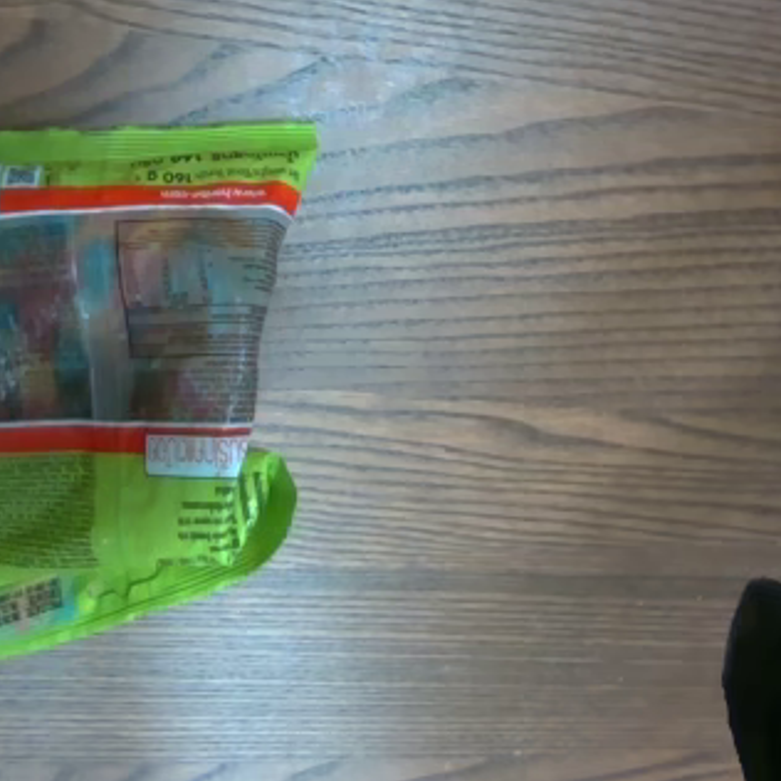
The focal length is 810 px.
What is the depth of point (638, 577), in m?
0.347
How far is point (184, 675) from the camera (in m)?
0.323
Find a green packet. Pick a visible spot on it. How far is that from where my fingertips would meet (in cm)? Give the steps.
Where the fingertips would meet: at (281, 625), depth ≈ 9.5 cm
Green packet: at (85, 240), depth ≈ 24.5 cm
Forward = object depth − fingertip depth = 24.5 − 9.5 = 15.0 cm
Right of the fingertips ≈ -6.1 cm
Down from the fingertips ≈ -6.4 cm
Straight-line distance = √(forward² + right² + down²) = √(15.0² + (-6.1)² + (-6.4)²) = 17.4 cm
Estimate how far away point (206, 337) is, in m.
0.241
